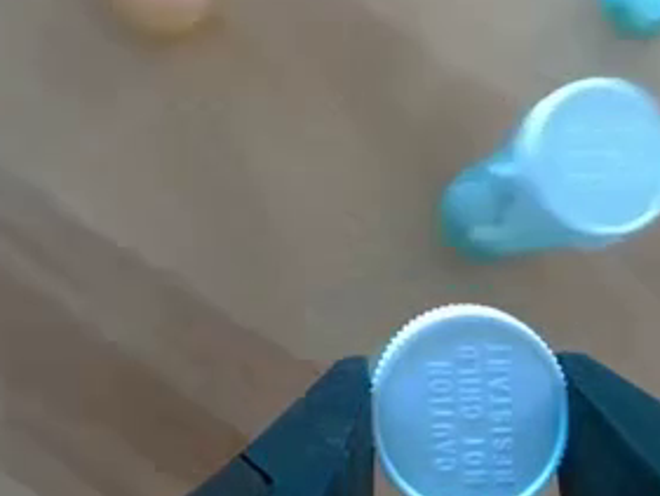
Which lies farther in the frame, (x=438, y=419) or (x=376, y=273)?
(x=376, y=273)

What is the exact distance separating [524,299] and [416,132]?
1.89 inches

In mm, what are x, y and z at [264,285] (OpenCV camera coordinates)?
(-14, 9, 173)

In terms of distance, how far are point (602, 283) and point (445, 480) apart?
10.6 cm

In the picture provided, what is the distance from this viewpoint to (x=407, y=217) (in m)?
0.180

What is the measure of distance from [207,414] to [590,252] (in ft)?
0.610

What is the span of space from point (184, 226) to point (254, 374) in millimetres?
159

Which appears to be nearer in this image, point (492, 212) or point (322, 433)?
point (322, 433)

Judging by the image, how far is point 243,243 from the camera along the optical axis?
0.173 m

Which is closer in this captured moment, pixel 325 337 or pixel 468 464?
pixel 468 464

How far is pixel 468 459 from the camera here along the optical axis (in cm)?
9.5

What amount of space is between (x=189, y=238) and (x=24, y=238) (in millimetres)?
165

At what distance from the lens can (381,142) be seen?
0.592 feet

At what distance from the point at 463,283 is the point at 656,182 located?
0.065 meters

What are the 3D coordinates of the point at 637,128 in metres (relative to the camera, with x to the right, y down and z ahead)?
(0.051, -0.020, 0.122)

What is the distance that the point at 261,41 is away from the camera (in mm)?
179

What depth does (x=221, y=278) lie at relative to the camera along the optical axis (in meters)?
0.172

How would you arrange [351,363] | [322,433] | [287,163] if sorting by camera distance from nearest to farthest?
[322,433], [351,363], [287,163]

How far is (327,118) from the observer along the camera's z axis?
7.06 inches

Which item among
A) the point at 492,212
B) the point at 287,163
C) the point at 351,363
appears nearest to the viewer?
the point at 351,363

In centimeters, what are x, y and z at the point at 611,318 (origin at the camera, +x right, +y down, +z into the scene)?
(7.0, 1.8, 18.4)

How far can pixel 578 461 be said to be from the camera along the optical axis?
0.087m

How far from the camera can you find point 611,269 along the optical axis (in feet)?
0.608
